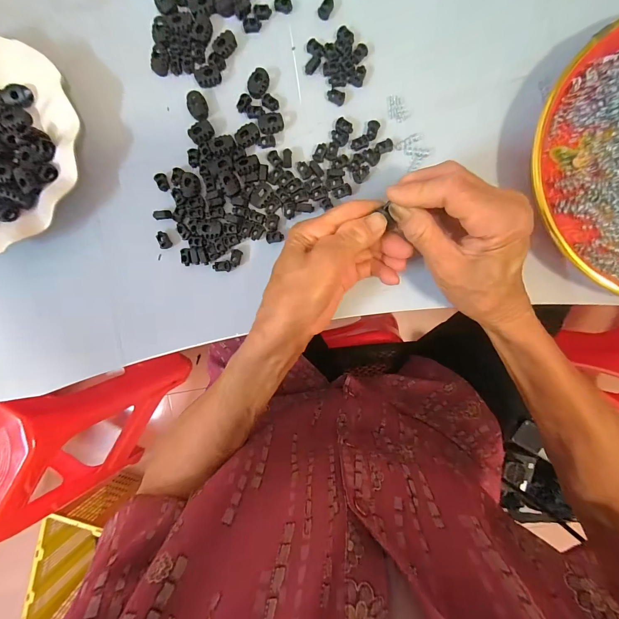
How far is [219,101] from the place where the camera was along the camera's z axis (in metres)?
0.27

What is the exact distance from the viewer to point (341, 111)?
263 mm

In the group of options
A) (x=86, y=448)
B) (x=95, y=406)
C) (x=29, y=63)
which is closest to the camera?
(x=29, y=63)

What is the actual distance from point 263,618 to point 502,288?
23.0 cm

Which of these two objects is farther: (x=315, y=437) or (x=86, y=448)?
(x=86, y=448)

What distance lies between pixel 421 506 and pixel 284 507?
0.316 feet

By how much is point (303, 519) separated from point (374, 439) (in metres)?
0.12

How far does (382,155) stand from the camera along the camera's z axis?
263 millimetres

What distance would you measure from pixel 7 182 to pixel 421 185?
33.3 centimetres

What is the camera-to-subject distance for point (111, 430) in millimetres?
1238

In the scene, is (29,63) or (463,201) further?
(29,63)

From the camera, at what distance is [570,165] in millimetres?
245

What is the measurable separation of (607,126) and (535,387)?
8.32 inches

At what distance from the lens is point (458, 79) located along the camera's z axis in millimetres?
298

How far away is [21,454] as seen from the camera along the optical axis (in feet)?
1.96

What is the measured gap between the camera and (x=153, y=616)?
6.29 inches

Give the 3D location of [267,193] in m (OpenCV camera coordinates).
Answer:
(-0.037, -0.102, 0.268)

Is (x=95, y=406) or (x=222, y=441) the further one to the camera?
(x=95, y=406)

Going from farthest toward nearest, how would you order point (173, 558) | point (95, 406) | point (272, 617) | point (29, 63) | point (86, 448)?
point (86, 448) → point (95, 406) → point (29, 63) → point (173, 558) → point (272, 617)

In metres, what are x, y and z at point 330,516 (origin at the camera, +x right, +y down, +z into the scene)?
(0.014, 0.135, 0.205)

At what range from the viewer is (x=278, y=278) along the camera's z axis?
8.49 inches

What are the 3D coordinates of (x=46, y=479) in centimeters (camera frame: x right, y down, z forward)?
(-70.5, 45.5, 84.6)

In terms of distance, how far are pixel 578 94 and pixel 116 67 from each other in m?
0.39
